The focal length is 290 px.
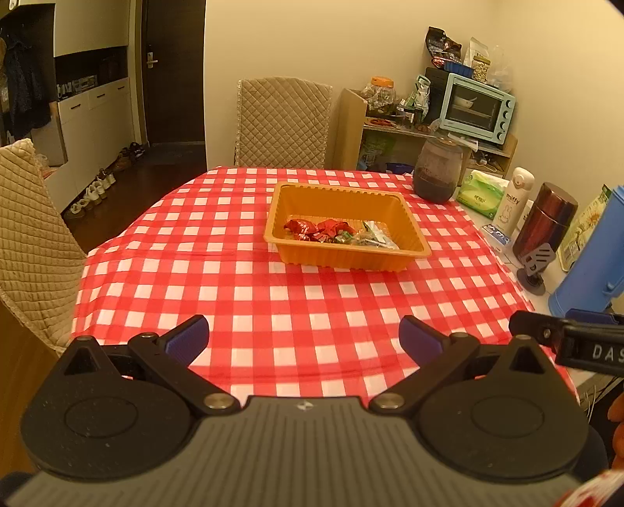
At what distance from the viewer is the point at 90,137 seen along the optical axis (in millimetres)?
1877

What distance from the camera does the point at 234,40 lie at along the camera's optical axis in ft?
3.865

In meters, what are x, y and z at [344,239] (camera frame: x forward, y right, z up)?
(0.543, 0.075, 0.013)

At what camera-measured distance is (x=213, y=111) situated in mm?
1403

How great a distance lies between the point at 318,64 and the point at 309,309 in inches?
53.01

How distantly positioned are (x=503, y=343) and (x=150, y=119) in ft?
11.714

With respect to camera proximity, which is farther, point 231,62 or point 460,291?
point 231,62

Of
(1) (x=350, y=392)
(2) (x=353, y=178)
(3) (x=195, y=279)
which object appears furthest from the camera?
(2) (x=353, y=178)

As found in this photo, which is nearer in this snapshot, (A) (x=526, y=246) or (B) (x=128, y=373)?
(B) (x=128, y=373)

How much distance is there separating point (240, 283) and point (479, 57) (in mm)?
1542

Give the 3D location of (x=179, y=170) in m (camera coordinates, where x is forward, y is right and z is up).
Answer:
(2.505, -1.179, 0.716)

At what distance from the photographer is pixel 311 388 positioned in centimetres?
32.7

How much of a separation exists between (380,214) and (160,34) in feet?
10.378

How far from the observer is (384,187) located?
2.547 ft

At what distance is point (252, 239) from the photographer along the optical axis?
21.40 inches

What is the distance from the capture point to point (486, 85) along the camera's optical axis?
1072 mm

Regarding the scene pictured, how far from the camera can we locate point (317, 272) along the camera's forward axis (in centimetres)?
49.2

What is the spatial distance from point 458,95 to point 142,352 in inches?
60.70

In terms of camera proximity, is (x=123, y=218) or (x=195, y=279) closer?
(x=195, y=279)

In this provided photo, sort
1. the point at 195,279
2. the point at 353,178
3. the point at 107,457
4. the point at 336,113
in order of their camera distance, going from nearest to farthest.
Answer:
1. the point at 107,457
2. the point at 195,279
3. the point at 353,178
4. the point at 336,113

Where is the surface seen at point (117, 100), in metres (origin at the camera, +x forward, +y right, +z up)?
(2.187, -1.861, 1.447)

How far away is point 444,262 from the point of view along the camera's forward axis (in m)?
0.539

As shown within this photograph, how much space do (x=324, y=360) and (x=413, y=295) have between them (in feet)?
0.660
